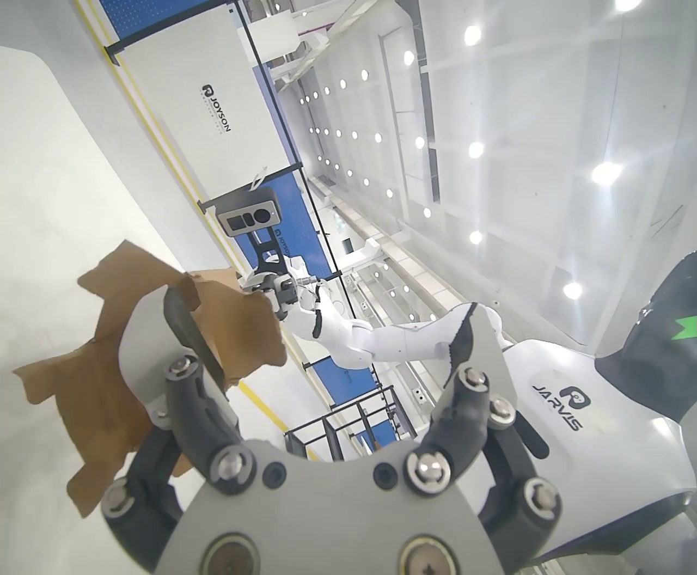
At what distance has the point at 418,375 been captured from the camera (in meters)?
5.868

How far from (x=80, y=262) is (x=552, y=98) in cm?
461.2

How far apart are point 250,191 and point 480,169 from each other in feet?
16.623

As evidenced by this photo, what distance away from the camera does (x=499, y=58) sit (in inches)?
125.72

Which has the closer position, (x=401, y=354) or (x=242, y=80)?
(x=401, y=354)

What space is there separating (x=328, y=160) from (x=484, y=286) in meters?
5.612

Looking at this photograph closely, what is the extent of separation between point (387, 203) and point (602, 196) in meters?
4.546

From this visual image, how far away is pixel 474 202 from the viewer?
15.064 ft

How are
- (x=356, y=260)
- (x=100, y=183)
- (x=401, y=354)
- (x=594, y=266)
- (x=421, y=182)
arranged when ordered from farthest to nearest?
(x=356, y=260), (x=421, y=182), (x=594, y=266), (x=401, y=354), (x=100, y=183)

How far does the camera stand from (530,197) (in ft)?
12.155

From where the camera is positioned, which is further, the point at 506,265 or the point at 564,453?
the point at 506,265

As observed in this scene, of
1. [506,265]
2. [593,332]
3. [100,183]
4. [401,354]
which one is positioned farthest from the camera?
[506,265]

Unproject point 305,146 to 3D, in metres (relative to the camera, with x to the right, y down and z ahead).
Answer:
(-0.802, -4.226, 7.441)

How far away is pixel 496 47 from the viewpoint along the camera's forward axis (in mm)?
3142

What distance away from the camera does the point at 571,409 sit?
316mm

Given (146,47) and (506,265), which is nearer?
(146,47)

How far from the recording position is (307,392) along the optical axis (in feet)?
12.866

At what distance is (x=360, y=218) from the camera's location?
25.074 feet

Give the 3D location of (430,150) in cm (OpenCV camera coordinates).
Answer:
(188.4, -274.0, 494.3)

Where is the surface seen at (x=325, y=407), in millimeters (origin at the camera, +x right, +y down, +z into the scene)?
(-137, 2053, 4649)

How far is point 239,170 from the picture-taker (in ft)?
8.752

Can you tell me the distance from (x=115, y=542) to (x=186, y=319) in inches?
10.74

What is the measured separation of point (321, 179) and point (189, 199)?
5.961 m
